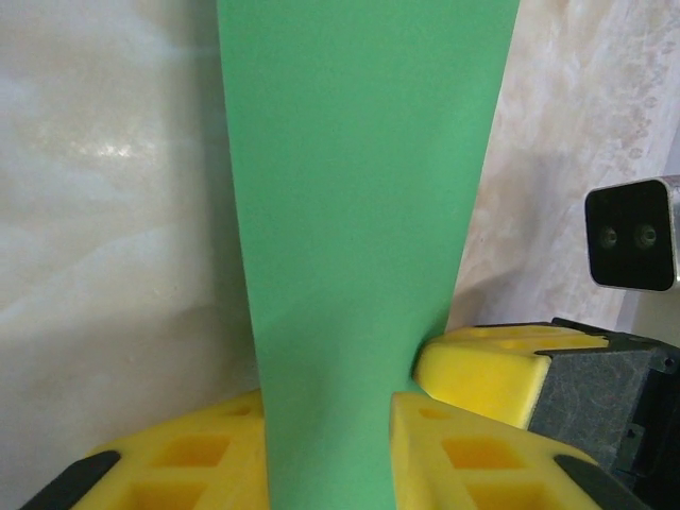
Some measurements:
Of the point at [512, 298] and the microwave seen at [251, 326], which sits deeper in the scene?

no microwave in this image

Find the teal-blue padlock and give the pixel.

not visible

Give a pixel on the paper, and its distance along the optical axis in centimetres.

[361, 213], 10.1 centimetres

